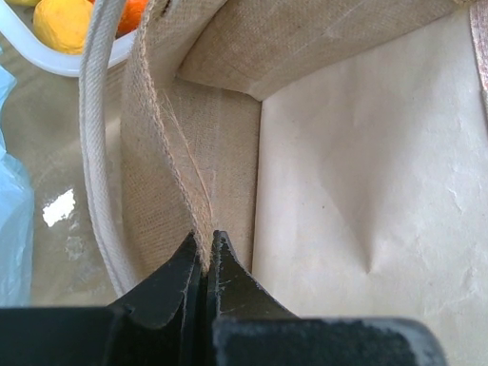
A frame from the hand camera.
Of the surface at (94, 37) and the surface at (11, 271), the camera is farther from the surface at (11, 271).
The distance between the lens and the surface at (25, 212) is 190 millimeters.
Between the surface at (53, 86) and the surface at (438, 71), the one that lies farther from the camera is the surface at (53, 86).
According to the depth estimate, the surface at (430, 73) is 259 millimeters from the camera.
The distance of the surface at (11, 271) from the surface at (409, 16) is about 283 millimeters.
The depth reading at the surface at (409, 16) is 240 millimeters.
